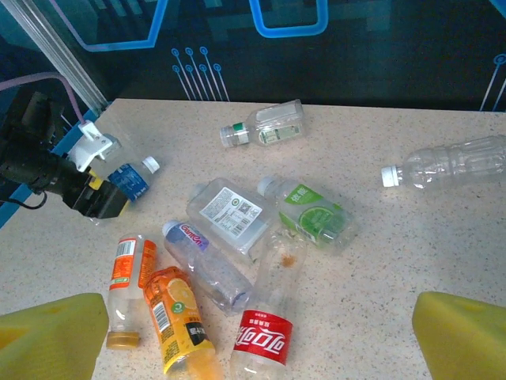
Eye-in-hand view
Query: Shifting my gaze from the bottle seen at [477, 160] to the white cap seen at [389, 173] in this shot, do my eyes move right or left?
Result: left
Query: Which way should the gripper move sideways to bump into the white cap seen at [389, 173], right or left, from the camera's view?
Result: right
